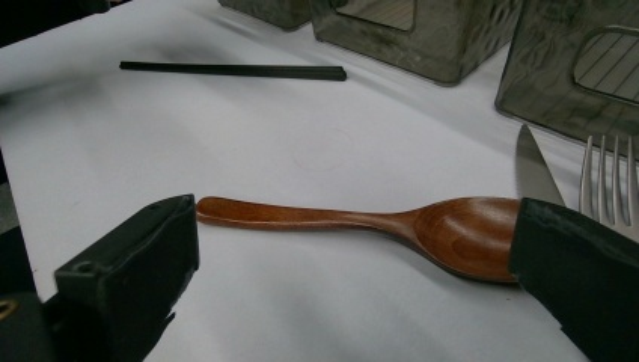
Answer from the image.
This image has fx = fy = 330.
Input: Distance of the wooden spoon seen at (362, 222) from the lens? (Unit: cm) Just the number.
Output: 15.7
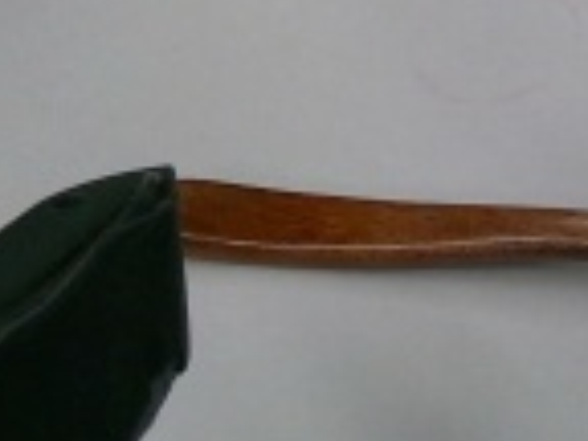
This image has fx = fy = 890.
Input: Distance of pixel (443, 120) from the lens? (Unit: cm) Just the number.
Output: 18.7
